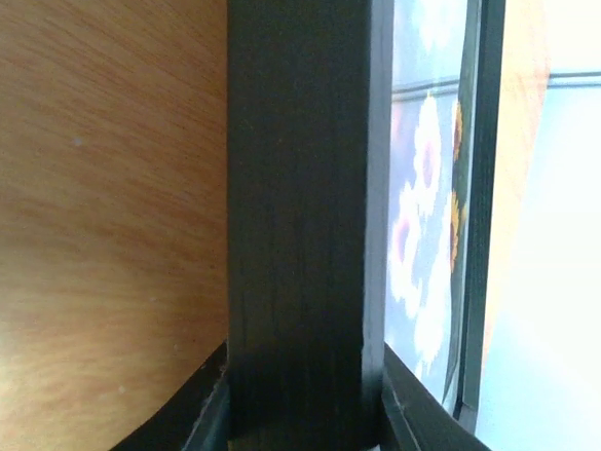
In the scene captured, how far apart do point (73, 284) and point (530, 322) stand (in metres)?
0.754

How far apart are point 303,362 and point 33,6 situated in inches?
4.36

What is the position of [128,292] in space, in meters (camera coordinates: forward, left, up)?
(0.137, 0.059, -0.023)

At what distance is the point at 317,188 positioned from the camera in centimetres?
6.0

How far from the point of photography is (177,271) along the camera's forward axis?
0.152 meters

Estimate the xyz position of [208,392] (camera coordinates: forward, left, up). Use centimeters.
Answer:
(6.5, 1.5, -2.7)

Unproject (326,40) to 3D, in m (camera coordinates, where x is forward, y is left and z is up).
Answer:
(0.057, -0.004, 0.027)

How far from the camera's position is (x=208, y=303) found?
16.7 centimetres

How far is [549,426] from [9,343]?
2.570 feet

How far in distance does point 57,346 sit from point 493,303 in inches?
26.79

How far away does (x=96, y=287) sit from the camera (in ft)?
0.419

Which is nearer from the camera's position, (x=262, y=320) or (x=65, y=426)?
(x=262, y=320)

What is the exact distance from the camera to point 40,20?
0.103 meters

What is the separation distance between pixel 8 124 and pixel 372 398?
108mm

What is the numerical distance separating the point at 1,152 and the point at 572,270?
79.7cm

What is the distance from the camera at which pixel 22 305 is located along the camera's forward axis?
4.40 inches

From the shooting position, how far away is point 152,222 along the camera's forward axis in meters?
0.140

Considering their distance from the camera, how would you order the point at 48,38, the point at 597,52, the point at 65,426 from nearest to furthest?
the point at 48,38, the point at 65,426, the point at 597,52

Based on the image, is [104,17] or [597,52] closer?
[104,17]

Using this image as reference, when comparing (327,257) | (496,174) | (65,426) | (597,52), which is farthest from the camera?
(597,52)

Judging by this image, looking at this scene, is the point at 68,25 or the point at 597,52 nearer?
the point at 68,25

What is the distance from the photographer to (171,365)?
15.7 centimetres

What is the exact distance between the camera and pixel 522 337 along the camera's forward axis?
69.6cm
